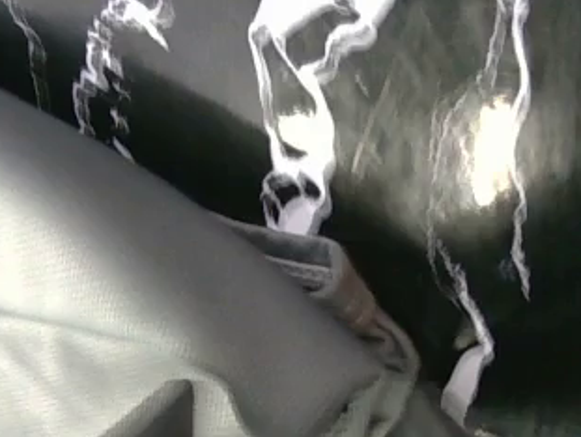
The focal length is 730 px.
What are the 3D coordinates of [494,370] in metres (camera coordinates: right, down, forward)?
(0.038, 0.029, 0.134)

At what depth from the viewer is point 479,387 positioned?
0.450ft

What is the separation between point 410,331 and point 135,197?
0.067 metres

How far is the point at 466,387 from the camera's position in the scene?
5.48 inches

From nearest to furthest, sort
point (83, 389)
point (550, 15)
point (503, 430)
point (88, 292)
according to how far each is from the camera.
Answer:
point (550, 15)
point (503, 430)
point (88, 292)
point (83, 389)

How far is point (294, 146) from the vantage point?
149 mm

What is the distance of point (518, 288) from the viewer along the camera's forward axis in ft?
0.415

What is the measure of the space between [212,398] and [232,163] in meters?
0.051

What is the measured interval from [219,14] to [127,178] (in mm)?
43

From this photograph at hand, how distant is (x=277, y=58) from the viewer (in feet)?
0.479

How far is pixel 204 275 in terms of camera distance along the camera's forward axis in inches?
5.97

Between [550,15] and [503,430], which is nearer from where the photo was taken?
[550,15]

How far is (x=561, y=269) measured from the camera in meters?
0.121

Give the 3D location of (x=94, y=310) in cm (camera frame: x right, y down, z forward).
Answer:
(-4.3, 2.0, 16.1)

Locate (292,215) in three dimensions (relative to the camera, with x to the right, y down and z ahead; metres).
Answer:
(0.000, 0.000, 0.155)

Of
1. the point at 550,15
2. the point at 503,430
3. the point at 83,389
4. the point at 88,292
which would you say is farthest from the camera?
the point at 83,389

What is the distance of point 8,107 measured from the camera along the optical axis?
189 mm

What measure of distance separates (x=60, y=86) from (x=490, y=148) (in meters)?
0.117

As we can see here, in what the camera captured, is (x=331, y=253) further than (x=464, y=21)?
Yes

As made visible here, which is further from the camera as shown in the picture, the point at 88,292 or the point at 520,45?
the point at 88,292

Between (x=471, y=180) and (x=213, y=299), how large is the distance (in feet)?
0.187

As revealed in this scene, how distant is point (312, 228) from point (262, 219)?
0.014 meters

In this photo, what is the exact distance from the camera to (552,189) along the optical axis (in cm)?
11.8
